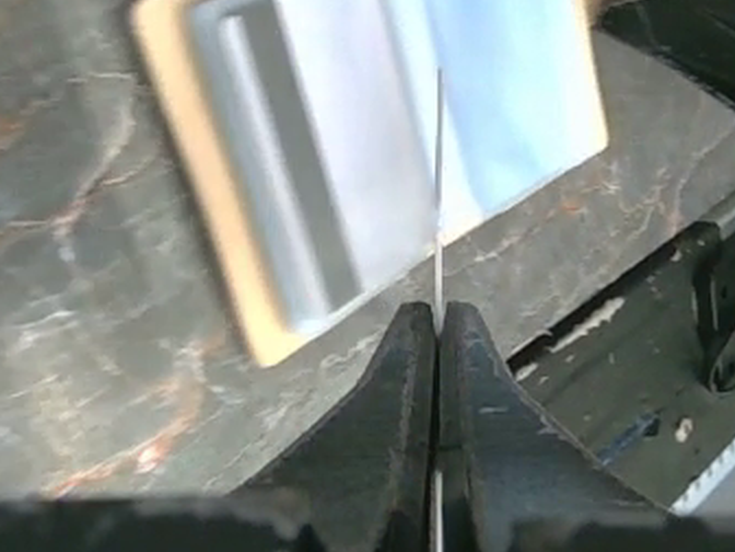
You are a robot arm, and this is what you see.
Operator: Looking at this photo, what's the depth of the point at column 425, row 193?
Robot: It's roughly 0.299 m from the lens.
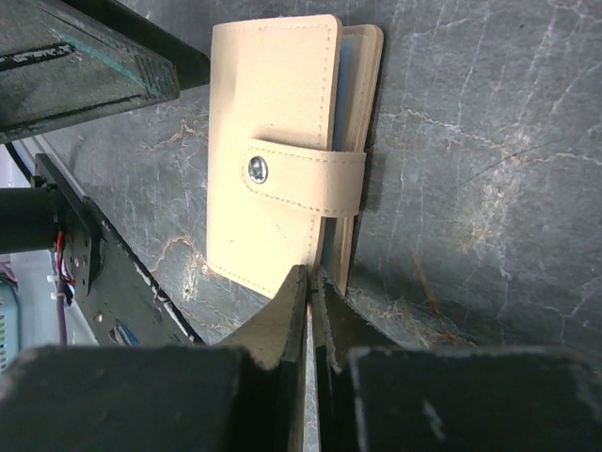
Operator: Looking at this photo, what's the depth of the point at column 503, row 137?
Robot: It's roughly 0.107 m from the lens.
